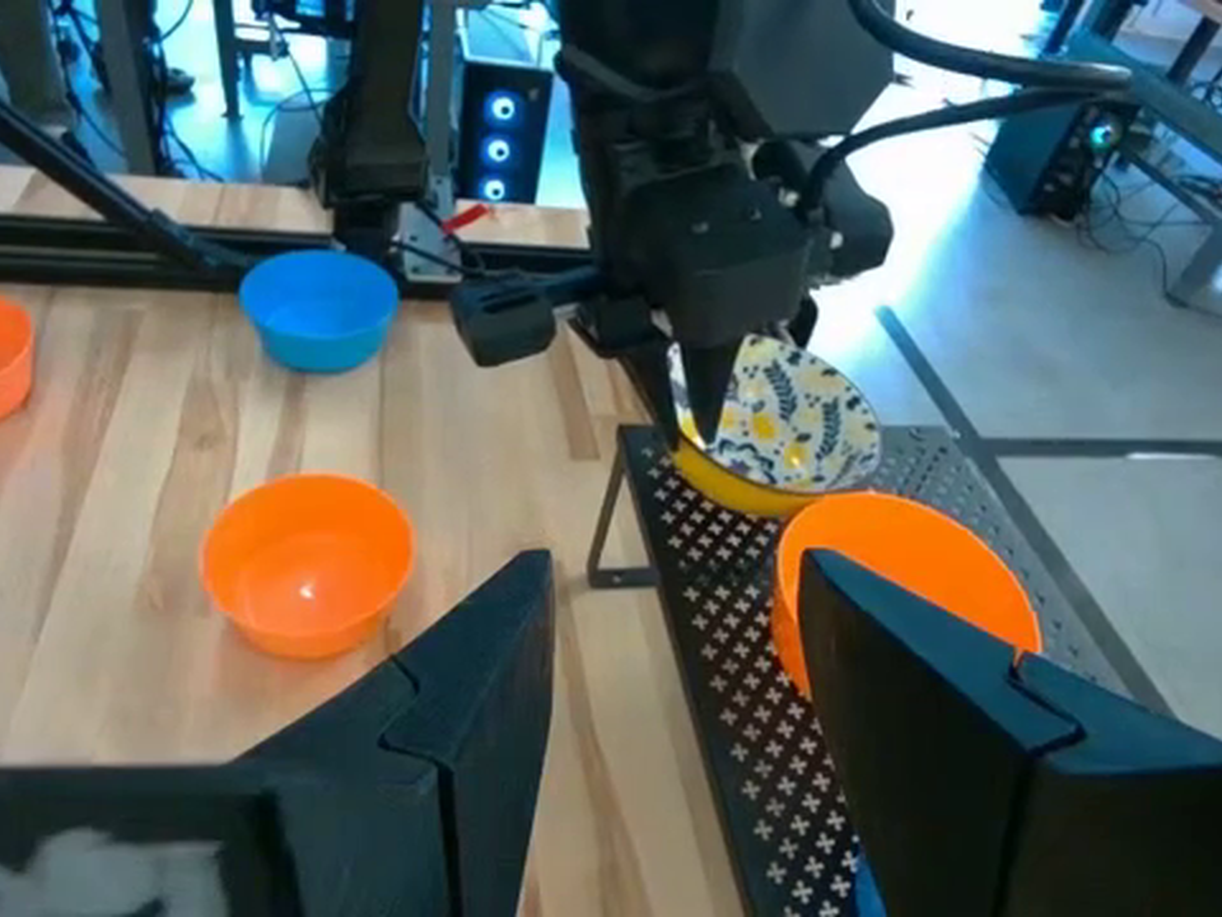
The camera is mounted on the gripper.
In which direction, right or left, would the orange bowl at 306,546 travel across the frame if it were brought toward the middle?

Right

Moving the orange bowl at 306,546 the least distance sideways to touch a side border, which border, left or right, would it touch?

Left

